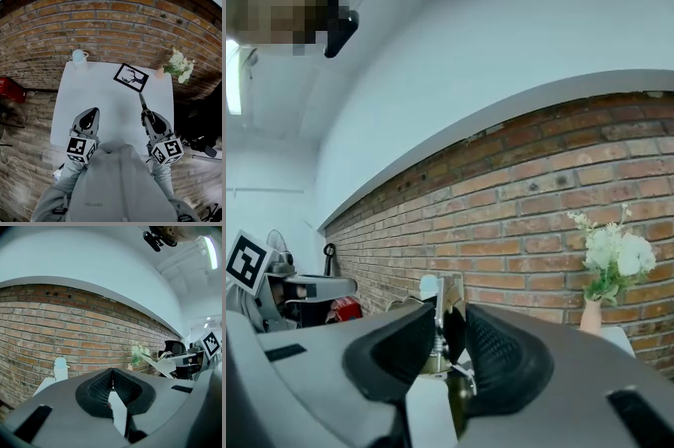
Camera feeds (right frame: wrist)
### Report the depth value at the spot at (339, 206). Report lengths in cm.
109.6 cm

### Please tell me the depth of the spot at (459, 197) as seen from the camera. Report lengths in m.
0.574 m

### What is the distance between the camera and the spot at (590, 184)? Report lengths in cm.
31.8 cm

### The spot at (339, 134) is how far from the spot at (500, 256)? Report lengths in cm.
174.9 cm

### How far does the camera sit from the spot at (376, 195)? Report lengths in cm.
95.8 cm

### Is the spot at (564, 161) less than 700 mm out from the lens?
Yep

